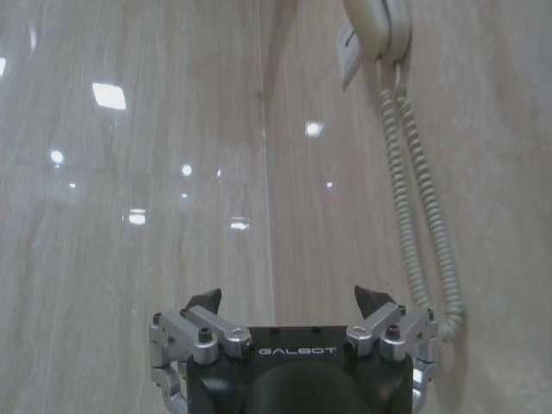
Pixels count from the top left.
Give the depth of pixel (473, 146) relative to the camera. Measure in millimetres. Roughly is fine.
312 millimeters.
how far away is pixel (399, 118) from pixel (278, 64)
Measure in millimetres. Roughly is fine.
676 millimeters.
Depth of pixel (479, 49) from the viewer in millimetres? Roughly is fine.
309 millimeters.
